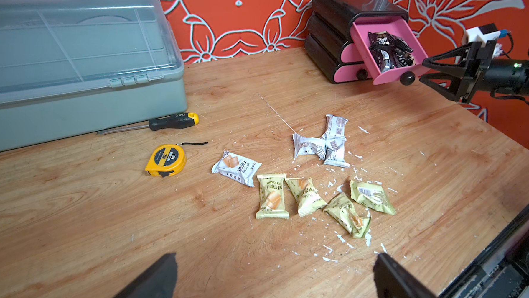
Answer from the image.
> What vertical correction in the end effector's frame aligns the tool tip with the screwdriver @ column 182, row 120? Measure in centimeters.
5 centimeters down.
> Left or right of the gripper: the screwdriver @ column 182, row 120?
Left.
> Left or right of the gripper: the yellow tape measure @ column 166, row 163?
Left.
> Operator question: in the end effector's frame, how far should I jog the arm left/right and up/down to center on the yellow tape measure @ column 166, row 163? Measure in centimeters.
19 centimeters left, then 9 centimeters down.
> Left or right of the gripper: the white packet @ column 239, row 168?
Left.
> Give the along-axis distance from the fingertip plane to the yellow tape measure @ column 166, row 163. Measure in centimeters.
Around 24 centimeters.
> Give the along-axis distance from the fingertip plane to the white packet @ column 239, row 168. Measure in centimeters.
Around 25 centimeters.
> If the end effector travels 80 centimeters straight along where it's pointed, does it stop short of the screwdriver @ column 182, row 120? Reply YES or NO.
NO.
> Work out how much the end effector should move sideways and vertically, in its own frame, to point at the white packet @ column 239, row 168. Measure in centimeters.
6 centimeters left, then 11 centimeters down.
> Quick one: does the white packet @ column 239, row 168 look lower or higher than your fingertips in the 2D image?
Higher.
